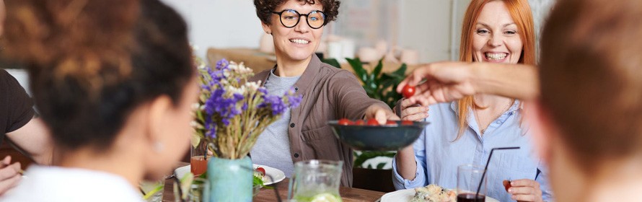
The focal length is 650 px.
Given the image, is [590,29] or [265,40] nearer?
[590,29]

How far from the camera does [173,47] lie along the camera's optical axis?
3.23ft

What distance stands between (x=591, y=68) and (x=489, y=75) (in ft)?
2.70

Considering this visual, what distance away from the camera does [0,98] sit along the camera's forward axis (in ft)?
7.26

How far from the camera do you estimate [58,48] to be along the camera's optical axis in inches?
36.1

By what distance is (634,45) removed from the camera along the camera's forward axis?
0.55 metres

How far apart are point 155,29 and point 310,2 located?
151cm

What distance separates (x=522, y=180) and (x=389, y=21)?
4119 mm

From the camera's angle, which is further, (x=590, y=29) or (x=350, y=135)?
(x=350, y=135)

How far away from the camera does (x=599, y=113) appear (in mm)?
576

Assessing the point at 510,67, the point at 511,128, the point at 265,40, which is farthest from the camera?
the point at 265,40

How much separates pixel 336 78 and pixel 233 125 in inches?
34.5

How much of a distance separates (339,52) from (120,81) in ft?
12.5

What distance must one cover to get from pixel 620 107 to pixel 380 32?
5398 millimetres

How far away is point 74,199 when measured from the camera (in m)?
1.01

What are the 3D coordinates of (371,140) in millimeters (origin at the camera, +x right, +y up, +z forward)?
(113, -88, 1441)

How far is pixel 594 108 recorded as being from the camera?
58cm

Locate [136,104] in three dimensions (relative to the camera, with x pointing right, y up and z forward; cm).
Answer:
(-27, 0, 96)

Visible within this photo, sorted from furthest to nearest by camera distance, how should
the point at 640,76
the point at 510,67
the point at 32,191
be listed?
1. the point at 510,67
2. the point at 32,191
3. the point at 640,76

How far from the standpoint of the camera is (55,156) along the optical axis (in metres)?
1.02

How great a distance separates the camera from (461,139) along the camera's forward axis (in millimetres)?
2328

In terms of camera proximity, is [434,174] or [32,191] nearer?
[32,191]

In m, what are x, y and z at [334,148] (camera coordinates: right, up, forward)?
(0.05, -0.17, 2.39)
